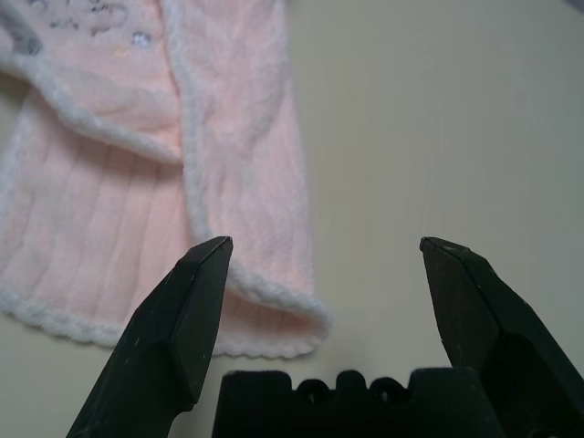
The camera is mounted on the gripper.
**Tell me the distance from the camera to pixel 42,77.
a. 160 cm b. 18 cm c. 77 cm d. 37 cm**
b

**How much more distant than pixel 253,396 is pixel 193,41?
a. 17 cm b. 2 cm c. 8 cm d. 4 cm**
a

**Measure pixel 380,317 to pixel 53,78, straight line.
a. 12 cm b. 23 cm c. 45 cm**
b

**I'd like the distance from the camera to pixel 485,157.
a. 73 cm b. 36 cm**
b

